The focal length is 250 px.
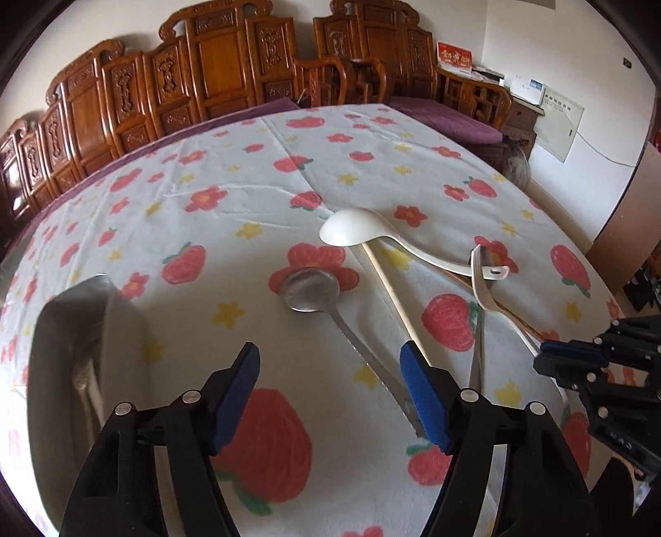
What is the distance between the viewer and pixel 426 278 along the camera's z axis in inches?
7.91

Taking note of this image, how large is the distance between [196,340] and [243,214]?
0.143m

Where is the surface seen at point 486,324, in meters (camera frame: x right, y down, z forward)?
(0.124, 0.035, 0.173)

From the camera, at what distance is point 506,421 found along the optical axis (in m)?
0.061

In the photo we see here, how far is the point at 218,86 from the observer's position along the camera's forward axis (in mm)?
789

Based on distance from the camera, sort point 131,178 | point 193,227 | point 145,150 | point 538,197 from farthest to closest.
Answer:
point 538,197
point 145,150
point 131,178
point 193,227

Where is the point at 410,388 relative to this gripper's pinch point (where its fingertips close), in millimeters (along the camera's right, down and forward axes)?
(35, 12, -31)

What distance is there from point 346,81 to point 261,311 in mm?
664

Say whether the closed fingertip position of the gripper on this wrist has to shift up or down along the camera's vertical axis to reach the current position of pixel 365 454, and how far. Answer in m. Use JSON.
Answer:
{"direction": "down", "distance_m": 0.067}

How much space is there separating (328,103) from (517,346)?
2.771 ft

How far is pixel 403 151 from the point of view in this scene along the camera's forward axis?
34.8 cm

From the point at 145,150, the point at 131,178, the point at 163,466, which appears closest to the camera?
the point at 163,466

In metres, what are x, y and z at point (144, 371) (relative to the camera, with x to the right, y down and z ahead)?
(-0.138, 0.067, 0.143)

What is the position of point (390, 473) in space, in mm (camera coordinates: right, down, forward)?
(35, 114, 115)

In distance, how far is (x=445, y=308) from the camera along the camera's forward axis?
183 millimetres

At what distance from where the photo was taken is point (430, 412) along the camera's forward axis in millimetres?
77

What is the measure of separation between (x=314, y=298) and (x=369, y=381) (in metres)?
0.072

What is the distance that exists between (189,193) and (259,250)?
16.5cm

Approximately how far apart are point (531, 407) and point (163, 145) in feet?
3.726

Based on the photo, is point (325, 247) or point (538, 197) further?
point (538, 197)

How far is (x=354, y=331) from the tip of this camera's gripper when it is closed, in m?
0.047

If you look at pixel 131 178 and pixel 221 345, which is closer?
pixel 221 345

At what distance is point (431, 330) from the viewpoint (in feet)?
0.566

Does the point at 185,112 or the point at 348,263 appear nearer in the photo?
the point at 348,263

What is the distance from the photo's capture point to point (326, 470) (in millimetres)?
118

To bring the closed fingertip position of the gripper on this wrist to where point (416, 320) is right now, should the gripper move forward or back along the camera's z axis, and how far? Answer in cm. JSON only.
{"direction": "forward", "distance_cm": 4.7}

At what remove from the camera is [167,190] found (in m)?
0.297
